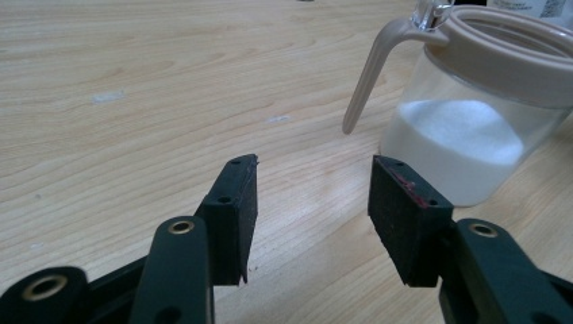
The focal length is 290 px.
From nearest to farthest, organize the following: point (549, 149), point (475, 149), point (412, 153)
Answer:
1. point (475, 149)
2. point (412, 153)
3. point (549, 149)

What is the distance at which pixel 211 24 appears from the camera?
0.336m

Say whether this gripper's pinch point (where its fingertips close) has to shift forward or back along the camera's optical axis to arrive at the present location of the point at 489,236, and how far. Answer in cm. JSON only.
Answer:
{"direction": "back", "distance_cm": 5.1}

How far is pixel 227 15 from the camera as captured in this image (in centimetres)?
36.4

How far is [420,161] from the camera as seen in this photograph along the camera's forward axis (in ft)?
0.568

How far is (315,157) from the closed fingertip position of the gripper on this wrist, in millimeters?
87

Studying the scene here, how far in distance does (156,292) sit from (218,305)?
0.276 feet

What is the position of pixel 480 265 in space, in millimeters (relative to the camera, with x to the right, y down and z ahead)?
(36, 19, 54)

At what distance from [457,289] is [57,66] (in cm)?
30.0

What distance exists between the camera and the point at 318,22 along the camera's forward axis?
392 millimetres

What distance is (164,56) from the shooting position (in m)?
0.271

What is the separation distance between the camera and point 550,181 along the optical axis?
21.4 centimetres

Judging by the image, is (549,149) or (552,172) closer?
(552,172)

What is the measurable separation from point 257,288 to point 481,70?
139 millimetres

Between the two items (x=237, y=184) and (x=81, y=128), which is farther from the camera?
(x=81, y=128)

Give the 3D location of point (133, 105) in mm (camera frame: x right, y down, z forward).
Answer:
(-112, -41, 212)

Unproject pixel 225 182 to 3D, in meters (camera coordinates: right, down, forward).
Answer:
(-0.018, 0.006, 0.084)

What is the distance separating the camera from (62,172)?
0.532ft

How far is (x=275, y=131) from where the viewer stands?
0.212 metres

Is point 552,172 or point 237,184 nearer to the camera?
point 237,184

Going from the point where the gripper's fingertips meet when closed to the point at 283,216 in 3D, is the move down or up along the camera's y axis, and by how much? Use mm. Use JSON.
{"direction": "down", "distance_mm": 22}

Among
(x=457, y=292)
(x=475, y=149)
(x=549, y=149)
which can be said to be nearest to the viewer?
(x=457, y=292)

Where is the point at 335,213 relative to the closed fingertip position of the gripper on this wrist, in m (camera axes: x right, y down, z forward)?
(0.018, 0.022, 0.053)

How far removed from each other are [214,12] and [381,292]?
1.191 ft

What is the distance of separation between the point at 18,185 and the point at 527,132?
26.0 cm

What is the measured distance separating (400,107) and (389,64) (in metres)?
0.167

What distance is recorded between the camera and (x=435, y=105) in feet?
0.506
